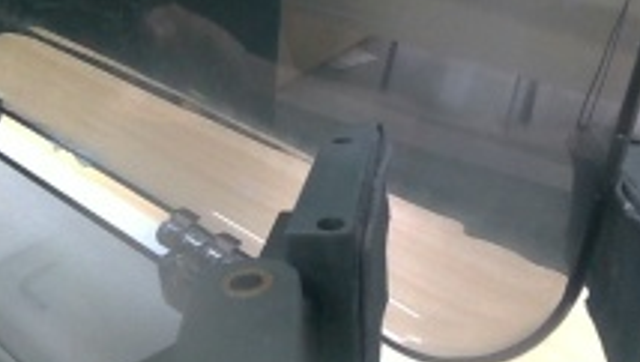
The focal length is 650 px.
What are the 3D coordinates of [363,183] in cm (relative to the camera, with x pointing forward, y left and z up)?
(8.3, -0.6, 0.0)

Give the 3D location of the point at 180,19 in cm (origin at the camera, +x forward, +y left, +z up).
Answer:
(15.9, 3.2, 3.9)

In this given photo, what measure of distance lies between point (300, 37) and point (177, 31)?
1.81 inches

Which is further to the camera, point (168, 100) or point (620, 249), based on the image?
point (168, 100)

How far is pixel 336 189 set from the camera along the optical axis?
81 mm

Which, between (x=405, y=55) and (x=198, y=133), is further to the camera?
(x=198, y=133)

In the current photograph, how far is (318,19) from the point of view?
0.398 feet

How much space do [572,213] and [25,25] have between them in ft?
0.55

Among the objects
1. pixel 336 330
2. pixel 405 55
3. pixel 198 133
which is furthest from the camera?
pixel 198 133

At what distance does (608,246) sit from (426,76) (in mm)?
38

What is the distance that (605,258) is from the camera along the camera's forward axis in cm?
8.1

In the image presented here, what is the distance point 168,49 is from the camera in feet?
0.54

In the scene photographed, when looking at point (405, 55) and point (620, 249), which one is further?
point (405, 55)

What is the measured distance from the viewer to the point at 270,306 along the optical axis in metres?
0.06

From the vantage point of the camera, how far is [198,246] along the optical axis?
0.12 metres

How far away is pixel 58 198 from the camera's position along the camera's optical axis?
0.537ft

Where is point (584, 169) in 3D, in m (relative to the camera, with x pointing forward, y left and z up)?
(0.084, -0.036, 0.002)

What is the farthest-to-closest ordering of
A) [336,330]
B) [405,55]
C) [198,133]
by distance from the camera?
[198,133] > [405,55] > [336,330]

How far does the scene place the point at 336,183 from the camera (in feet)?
0.27

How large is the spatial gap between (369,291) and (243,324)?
0.059 ft

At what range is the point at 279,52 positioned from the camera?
0.13 m

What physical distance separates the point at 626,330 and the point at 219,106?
104 millimetres

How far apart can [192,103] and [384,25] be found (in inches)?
2.64
